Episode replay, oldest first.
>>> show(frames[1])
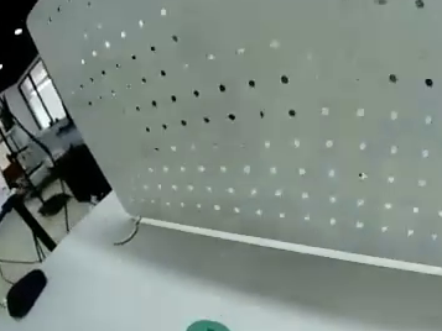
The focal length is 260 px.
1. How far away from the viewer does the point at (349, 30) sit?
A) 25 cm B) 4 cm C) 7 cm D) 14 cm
D
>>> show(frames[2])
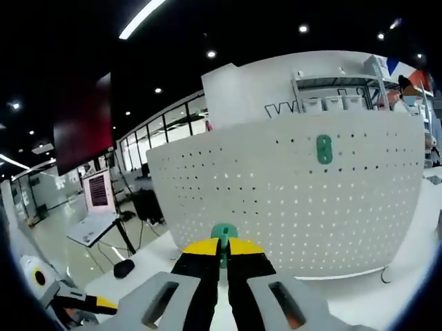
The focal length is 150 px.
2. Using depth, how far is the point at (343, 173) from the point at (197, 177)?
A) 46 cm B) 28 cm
B
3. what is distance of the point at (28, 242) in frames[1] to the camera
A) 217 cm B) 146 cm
A
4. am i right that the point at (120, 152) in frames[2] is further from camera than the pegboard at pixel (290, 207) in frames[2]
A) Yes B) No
A
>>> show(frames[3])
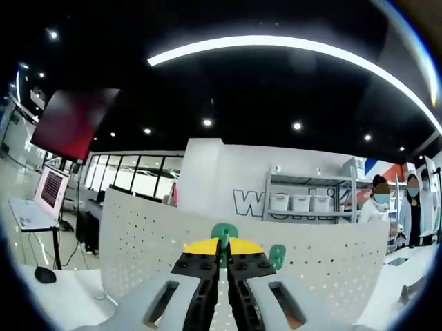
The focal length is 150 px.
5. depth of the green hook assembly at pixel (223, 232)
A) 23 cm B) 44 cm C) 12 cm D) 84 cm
C
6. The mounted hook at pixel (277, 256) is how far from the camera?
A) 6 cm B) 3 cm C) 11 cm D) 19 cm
D
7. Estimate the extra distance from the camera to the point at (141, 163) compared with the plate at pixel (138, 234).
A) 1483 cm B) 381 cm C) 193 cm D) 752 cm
B
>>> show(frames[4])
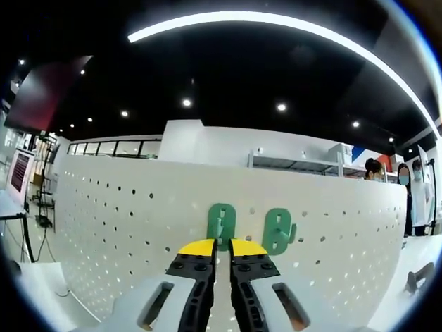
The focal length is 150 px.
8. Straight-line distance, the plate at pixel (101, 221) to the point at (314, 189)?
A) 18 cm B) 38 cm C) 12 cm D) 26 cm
D
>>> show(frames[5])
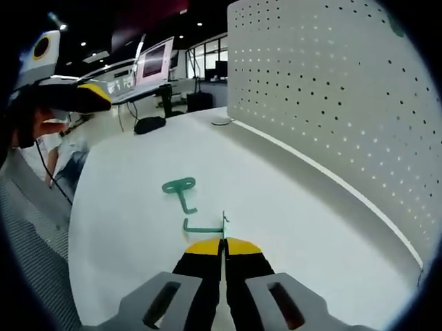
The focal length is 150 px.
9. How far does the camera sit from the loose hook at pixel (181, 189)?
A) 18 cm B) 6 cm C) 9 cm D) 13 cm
A
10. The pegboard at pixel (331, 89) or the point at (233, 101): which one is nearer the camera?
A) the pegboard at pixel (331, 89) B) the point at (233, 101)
A
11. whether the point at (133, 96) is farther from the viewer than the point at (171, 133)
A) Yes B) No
A
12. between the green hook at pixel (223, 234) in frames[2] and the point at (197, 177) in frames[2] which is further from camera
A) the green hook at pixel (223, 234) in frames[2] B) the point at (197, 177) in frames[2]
B
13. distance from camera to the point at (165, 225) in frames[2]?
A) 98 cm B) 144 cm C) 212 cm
C
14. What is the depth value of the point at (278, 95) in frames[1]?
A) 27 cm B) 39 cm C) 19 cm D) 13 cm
C
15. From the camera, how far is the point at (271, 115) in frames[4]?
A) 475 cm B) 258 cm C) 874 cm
B
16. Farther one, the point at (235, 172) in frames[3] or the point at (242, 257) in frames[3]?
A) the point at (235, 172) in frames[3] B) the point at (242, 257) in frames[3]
A
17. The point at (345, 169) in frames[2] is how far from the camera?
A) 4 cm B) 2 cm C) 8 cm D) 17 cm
D
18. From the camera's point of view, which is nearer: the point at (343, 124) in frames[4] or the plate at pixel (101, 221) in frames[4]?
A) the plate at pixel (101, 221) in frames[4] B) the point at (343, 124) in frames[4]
A
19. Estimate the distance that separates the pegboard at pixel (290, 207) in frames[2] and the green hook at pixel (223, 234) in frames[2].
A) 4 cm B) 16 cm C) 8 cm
B
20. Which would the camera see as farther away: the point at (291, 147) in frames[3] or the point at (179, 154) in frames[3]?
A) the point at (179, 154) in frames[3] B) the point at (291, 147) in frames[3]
A
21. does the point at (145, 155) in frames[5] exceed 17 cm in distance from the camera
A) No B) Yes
B
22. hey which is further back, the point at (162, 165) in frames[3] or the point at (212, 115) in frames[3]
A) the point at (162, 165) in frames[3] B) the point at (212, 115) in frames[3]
A
